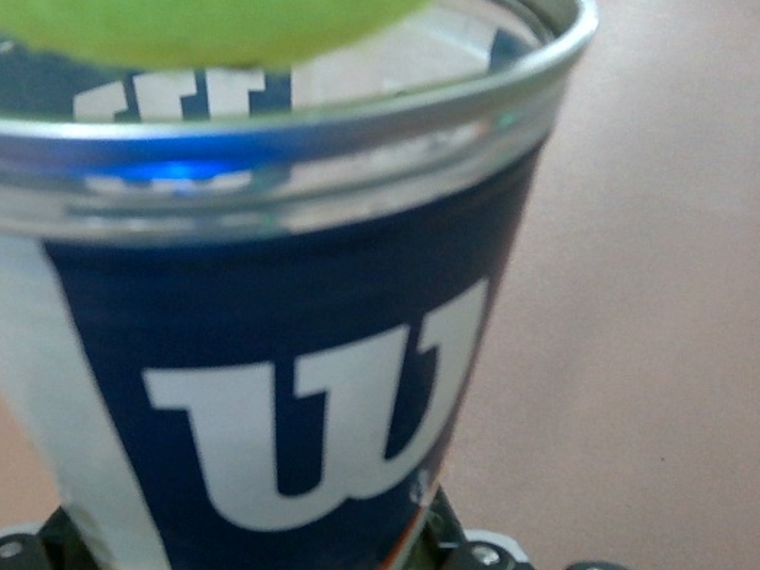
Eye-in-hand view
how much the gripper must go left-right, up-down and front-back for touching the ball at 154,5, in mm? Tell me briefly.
23 mm left, 132 mm up and 22 mm back.
